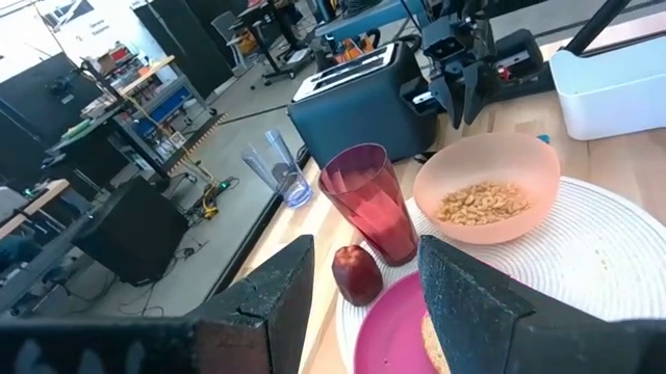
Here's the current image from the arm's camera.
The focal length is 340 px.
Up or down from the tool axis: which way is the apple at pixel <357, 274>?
Down.
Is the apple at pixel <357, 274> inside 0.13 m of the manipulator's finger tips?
No.
